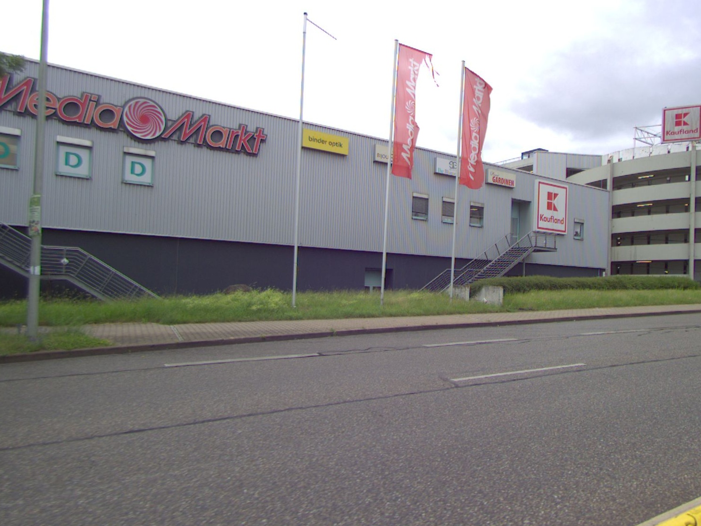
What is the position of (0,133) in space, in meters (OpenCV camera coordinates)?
(-14.80, -5.26, 20.37)

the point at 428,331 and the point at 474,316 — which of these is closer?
the point at 428,331

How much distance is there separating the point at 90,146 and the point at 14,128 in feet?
9.26

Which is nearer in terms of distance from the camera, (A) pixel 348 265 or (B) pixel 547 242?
(A) pixel 348 265

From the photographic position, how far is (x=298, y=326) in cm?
1262

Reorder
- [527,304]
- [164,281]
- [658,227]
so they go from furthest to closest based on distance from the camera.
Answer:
[658,227], [164,281], [527,304]

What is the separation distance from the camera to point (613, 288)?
25.5 meters

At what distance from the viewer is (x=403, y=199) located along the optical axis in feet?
101

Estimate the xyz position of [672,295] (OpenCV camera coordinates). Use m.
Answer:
(18.07, 1.73, 25.59)

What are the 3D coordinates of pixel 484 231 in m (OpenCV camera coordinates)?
(10.01, -2.22, 34.64)

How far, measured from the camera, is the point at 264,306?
14.8 meters

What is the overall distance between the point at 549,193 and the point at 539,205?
172 centimetres

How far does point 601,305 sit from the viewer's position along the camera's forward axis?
67.9ft

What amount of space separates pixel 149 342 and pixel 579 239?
39.3 metres

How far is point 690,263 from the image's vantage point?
155 ft

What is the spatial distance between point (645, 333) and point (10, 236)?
22.0 metres

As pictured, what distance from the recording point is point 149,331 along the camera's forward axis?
11267 millimetres

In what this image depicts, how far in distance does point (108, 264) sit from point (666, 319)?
71.3 feet

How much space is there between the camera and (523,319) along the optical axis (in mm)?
15686

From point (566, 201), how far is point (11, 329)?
39828 mm

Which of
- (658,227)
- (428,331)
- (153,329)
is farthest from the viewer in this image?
(658,227)

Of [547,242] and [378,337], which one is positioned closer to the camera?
[378,337]

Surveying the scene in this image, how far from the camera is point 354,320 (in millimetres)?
14036
